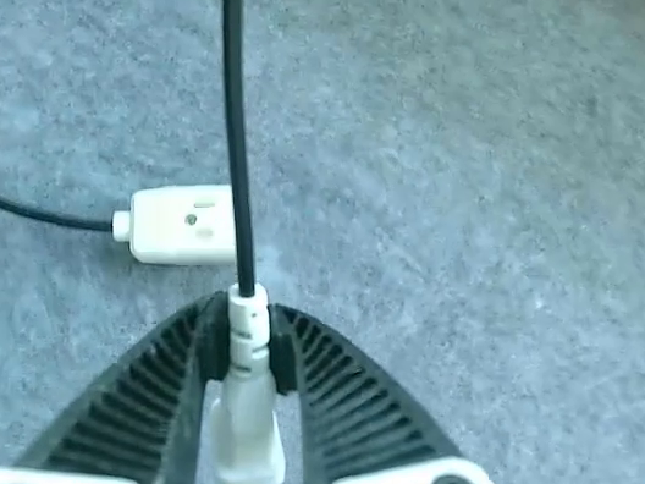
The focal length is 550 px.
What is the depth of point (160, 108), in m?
0.261
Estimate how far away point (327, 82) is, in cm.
27.6
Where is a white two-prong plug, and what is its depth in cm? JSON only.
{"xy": [246, 419], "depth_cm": 12.1}
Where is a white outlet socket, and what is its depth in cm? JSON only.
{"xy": [185, 225], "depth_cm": 21.8}
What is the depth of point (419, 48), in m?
0.290
